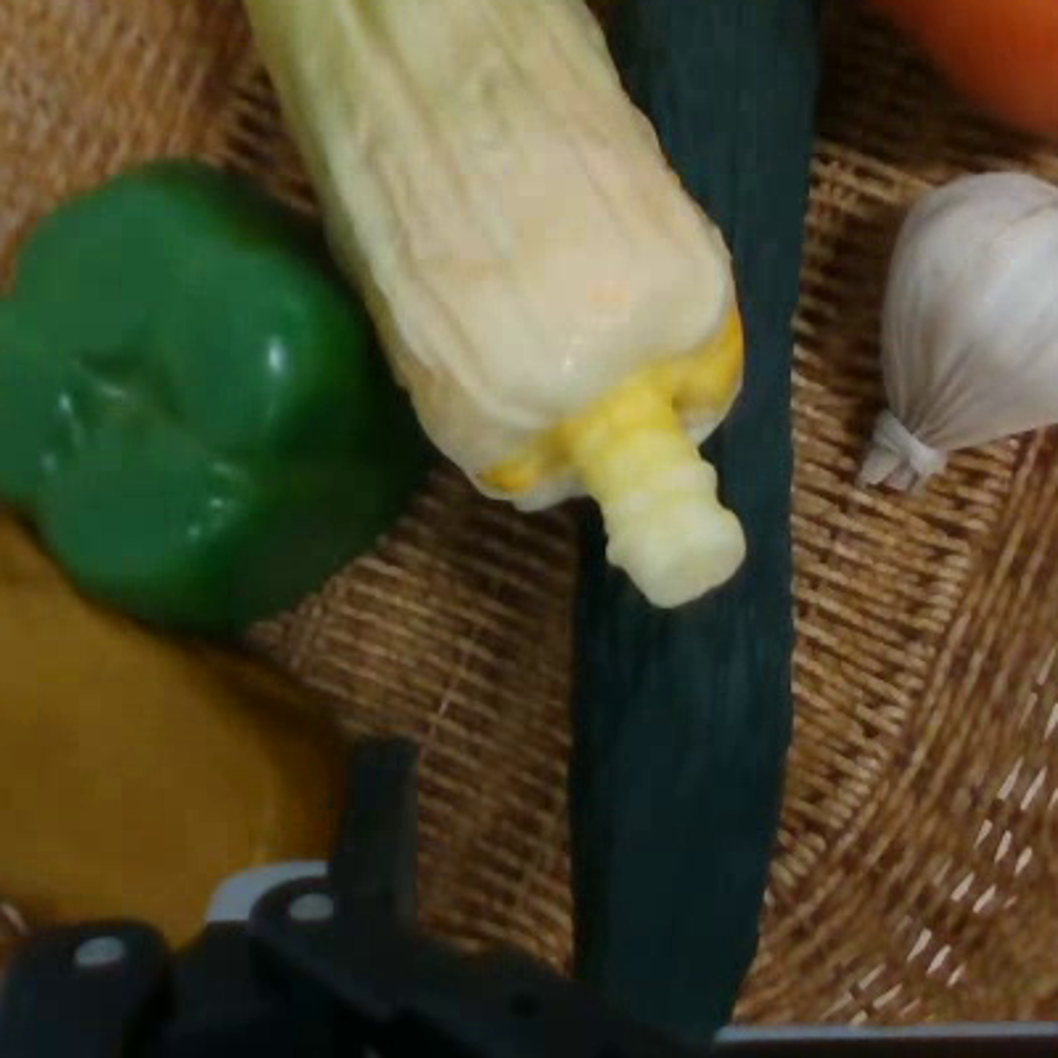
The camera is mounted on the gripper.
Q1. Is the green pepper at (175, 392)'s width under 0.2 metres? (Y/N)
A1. Y

